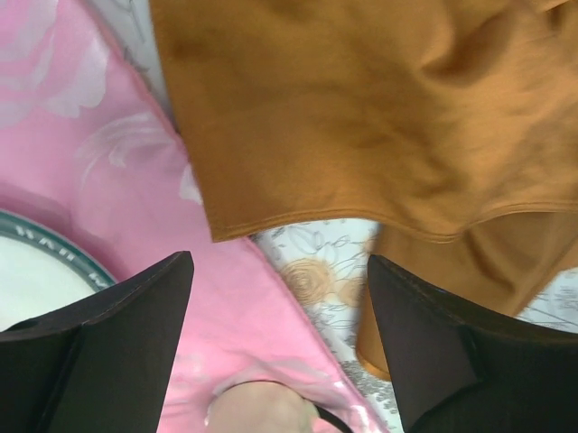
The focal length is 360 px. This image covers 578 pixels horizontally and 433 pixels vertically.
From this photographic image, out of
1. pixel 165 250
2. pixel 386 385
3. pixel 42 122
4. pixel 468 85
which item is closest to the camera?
pixel 468 85

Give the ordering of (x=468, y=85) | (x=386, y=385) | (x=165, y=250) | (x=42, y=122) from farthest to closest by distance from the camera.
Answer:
(x=386, y=385), (x=165, y=250), (x=42, y=122), (x=468, y=85)

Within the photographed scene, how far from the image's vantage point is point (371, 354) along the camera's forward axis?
0.797ft

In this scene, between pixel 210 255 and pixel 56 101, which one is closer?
pixel 56 101

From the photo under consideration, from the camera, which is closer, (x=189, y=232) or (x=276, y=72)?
(x=276, y=72)

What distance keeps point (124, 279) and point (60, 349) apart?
0.173 meters

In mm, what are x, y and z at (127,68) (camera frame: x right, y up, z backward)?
(-72, 71, -163)

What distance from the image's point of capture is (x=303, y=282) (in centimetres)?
24.4

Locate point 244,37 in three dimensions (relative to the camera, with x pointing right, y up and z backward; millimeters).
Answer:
(-19, 90, -174)

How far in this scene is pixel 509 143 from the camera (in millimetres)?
169

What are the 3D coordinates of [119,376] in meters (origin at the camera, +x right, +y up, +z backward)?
(-0.039, -0.038, -0.085)

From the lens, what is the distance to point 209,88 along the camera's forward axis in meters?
0.185

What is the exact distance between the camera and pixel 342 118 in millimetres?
188

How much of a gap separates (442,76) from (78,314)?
159mm

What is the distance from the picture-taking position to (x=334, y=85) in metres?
0.179

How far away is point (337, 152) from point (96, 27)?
0.430ft

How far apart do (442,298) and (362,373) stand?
0.216 m

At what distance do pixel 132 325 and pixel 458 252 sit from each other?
210 mm

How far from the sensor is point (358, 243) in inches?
9.11

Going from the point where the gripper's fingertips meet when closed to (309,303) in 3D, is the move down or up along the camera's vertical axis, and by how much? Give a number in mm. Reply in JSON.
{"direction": "down", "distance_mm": 42}

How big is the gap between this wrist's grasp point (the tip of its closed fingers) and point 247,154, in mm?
77

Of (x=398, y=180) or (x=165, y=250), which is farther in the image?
(x=165, y=250)

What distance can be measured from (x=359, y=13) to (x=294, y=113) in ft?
0.187

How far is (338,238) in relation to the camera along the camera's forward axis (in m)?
0.230

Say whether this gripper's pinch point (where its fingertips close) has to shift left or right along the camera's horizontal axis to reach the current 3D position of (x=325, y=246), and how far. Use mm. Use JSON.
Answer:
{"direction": "right", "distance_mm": 30}

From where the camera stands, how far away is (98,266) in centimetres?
20.3

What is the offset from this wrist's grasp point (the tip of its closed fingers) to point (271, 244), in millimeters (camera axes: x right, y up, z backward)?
(-5, 2, -80)
